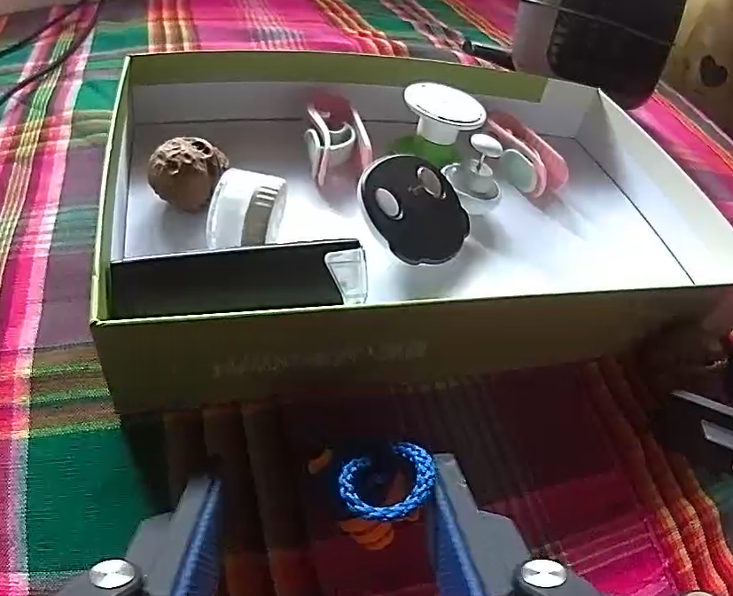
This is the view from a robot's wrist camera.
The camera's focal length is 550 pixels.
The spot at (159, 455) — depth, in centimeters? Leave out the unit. 12.4
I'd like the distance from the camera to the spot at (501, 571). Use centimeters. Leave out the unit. 7.7
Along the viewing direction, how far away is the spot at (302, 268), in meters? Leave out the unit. 0.138
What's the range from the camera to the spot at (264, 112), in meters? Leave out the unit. 0.231
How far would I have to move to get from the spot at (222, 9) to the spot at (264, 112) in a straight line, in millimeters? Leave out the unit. 178
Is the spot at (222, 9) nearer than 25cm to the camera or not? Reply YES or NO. NO
